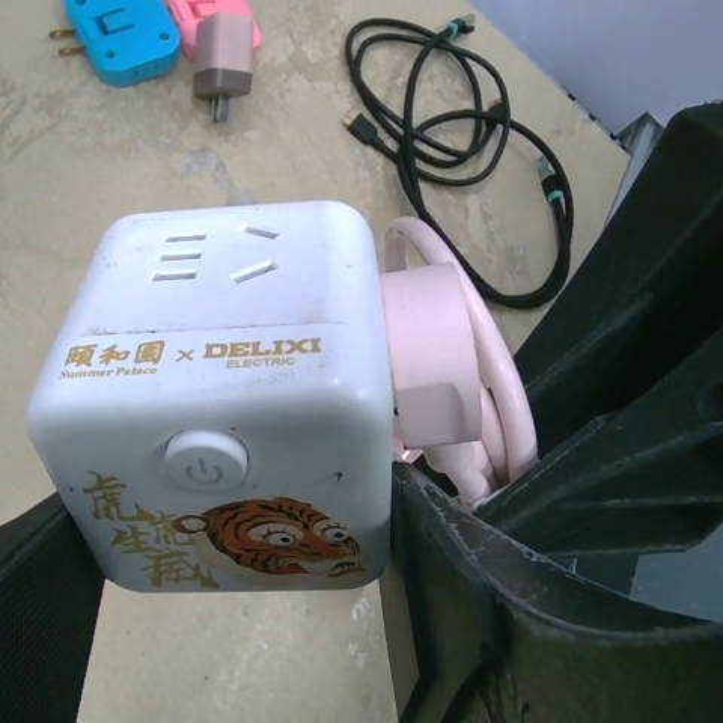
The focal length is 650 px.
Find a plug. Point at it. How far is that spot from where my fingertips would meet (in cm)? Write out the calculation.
Where the fingertips would meet: at (252, 473), depth ≈ 14.8 cm
Plug: at (226, 51), depth ≈ 38.4 cm
Ahead = object depth - fingertip depth = 38.4 - 14.8 = 23.6 cm
Right of the fingertips ≈ -2.8 cm
Down from the fingertips ≈ -21.2 cm
Total distance = sqrt(ahead^2 + right^2 + down^2) = sqrt(23.6^2 + (-2.8)^2 + (-21.2)^2) = 31.8 cm
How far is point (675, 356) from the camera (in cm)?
15.8
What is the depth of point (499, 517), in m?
0.156
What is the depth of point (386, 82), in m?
0.502
